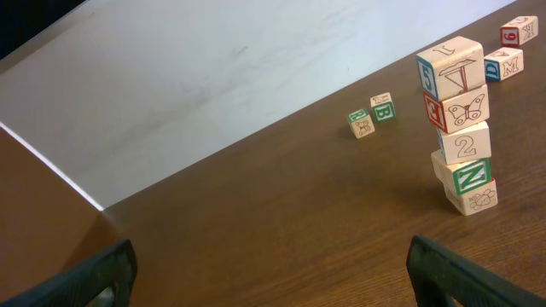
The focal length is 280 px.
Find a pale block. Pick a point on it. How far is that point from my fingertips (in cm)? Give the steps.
Where the fingertips would meet: pixel (270, 252), depth ~ 9.5 cm
Pale block: pixel (450, 63), depth ~ 18.2 cm
Forward = object depth - fingertip depth = 18.2 - 9.5 = 8.7 cm
Right of the fingertips ~ 11.8 cm
Down from the fingertips ~ -9.4 cm
Total distance = sqrt(forward**2 + right**2 + down**2) = sqrt(8.7**2 + 11.8**2 + (-9.4)**2) = 17.4 cm
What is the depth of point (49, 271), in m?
0.54
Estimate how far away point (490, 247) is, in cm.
22.1
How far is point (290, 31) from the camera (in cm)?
53.6
